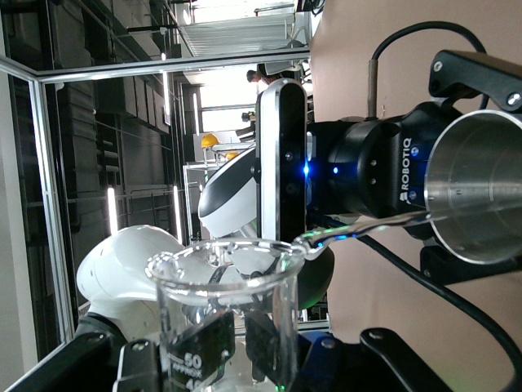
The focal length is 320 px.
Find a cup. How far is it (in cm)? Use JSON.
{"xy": [227, 291], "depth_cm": 9.1}
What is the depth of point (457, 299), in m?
0.175
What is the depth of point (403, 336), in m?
0.599
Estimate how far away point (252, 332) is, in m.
0.097
